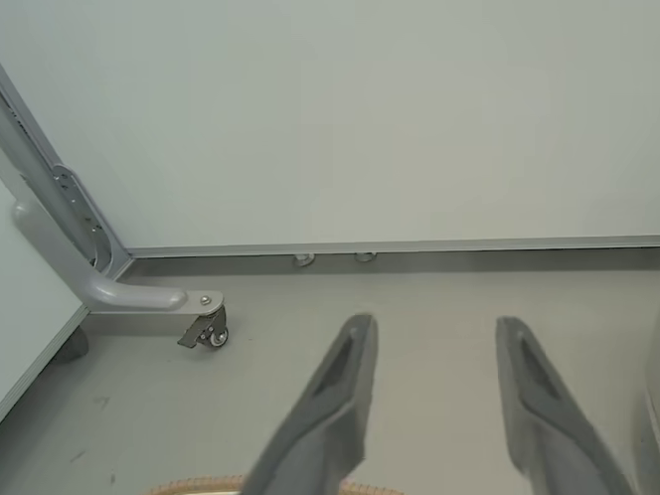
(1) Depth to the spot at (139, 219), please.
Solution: 827mm.
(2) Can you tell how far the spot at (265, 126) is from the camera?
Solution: It's about 662mm away.
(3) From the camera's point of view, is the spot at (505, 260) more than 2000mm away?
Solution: No
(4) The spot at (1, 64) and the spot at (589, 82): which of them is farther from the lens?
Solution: That would be the spot at (1, 64).
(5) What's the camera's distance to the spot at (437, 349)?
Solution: Around 641mm.
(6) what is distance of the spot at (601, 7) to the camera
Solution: Approximately 466mm.
